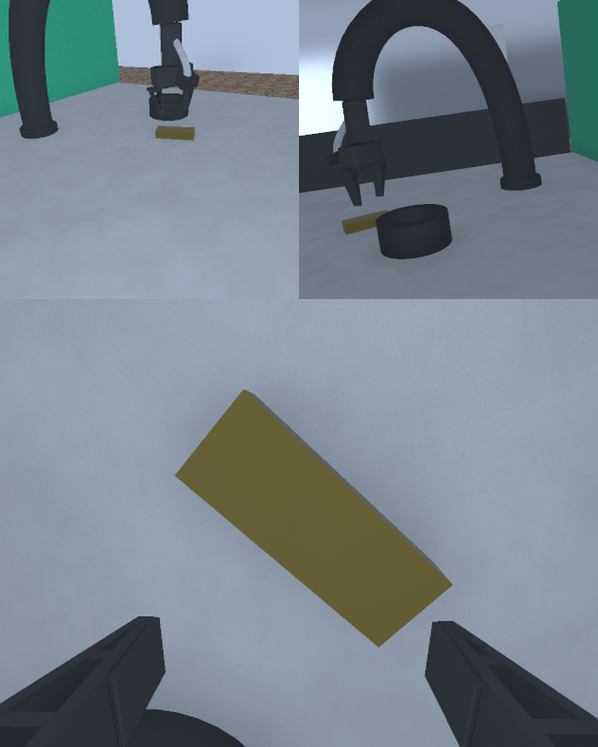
Estimate depth: the spot at x=175, y=409. Roughly is fine.
Answer: about 11 cm
the block near x=311, y=520 further from lens than the spot at x=146, y=516
Answer: no
Tell me the distance between the block near x=311, y=520 and the spot at x=552, y=397. Roughly is fine.
Answer: about 9 cm
How far is the spot at x=60, y=333 from me, looking through this camera? Roughly is fine.
Answer: about 11 cm
So how far away from us is the spot at x=517, y=610 in this picture? Roughly is fine.
Answer: about 13 cm
how far is the spot at x=517, y=610 from the spot at x=60, y=333 in real life
Roughly is fine.
Answer: about 19 cm
Compute the depth of the spot at x=515, y=487 in camera coordinates. Roughly is fine.
Answer: about 12 cm
I'm wondering how far the spot at x=136, y=438 is from the spot at x=515, y=487. Roughly is fine.
Answer: about 13 cm
